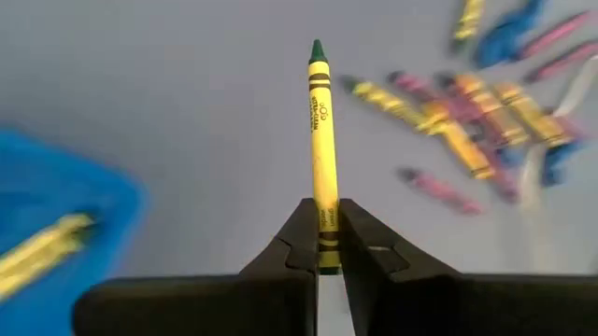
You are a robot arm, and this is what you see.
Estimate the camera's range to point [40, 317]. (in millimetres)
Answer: Looks like 171 mm.
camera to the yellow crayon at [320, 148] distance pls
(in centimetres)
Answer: Somewhere near 11.7 cm.
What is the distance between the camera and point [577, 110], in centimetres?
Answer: Maybe 28.6 cm.
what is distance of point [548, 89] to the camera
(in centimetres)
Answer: It's roughly 26.9 cm from the lens.
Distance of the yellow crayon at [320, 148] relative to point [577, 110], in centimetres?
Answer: Around 31.2 cm.
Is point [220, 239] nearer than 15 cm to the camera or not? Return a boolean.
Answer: False
